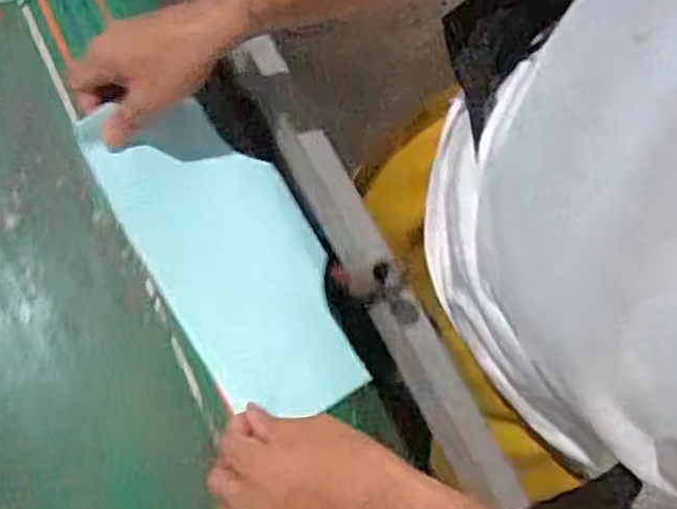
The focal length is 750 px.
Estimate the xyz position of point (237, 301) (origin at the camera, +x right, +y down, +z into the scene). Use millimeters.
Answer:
(-80, 36, 591)

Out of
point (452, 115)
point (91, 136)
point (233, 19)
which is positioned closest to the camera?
point (233, 19)

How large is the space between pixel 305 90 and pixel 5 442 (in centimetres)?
37.1

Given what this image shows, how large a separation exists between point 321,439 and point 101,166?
0.26 meters

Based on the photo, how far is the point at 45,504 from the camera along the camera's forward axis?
543mm

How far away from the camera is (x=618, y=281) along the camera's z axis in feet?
1.20

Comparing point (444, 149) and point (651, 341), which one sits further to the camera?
point (444, 149)

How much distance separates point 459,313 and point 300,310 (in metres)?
0.12

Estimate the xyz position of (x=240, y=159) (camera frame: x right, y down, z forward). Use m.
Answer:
(-0.081, -0.078, 0.608)

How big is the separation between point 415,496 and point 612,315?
15.8cm

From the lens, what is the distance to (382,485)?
46.3cm

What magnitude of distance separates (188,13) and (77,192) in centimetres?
16.7

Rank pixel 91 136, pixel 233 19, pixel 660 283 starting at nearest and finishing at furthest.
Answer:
pixel 660 283 < pixel 233 19 < pixel 91 136

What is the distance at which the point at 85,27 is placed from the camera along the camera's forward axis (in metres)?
0.60

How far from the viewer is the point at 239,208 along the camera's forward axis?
60.2 cm

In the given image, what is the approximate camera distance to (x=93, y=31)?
1.996 feet

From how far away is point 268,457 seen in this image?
1.575 feet

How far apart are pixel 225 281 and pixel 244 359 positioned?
0.06 m

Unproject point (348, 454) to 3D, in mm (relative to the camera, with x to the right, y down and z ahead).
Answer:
(3, 118, 473)

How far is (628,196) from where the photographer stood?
0.33 m

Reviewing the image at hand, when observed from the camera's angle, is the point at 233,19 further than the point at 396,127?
No

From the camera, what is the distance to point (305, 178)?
0.64 m

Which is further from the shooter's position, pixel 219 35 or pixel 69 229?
pixel 69 229
